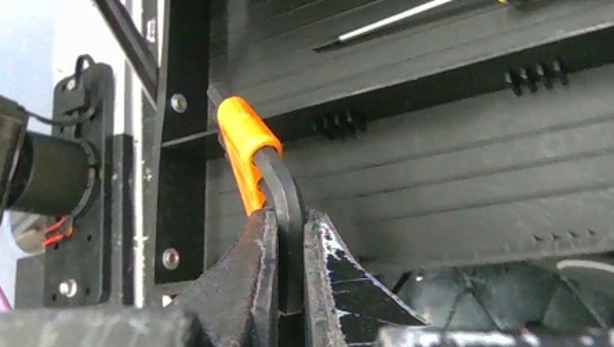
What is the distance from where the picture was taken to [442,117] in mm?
199

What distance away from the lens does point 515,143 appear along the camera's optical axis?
0.184 metres

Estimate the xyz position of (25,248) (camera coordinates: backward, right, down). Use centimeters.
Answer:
(-51.2, -24.0, 6.3)

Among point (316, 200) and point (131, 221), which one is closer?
point (316, 200)

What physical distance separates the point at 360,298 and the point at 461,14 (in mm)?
142

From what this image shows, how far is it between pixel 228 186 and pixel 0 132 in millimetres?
221

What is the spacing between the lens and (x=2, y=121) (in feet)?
1.263

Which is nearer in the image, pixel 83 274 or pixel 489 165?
pixel 489 165

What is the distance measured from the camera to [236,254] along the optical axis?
110 millimetres

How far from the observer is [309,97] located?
0.232m

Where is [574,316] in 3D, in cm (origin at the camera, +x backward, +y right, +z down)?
(-27.4, 11.9, 6.3)

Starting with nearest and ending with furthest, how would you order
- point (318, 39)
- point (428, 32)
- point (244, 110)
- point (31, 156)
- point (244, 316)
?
point (244, 316)
point (244, 110)
point (428, 32)
point (318, 39)
point (31, 156)

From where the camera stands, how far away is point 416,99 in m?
0.197

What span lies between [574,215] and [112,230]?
372mm

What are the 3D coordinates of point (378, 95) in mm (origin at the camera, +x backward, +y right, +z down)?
(-194, 23, -26)

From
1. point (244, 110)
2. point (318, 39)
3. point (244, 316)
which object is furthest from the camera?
point (318, 39)

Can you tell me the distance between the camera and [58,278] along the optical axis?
47.5cm

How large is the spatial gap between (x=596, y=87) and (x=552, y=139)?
0.064 ft

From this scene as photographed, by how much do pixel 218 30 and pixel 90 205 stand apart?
25.5cm

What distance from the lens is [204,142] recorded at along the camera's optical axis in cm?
23.2

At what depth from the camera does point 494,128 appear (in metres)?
0.189

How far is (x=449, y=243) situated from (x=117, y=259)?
32.4 cm

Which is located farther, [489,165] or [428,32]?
[428,32]
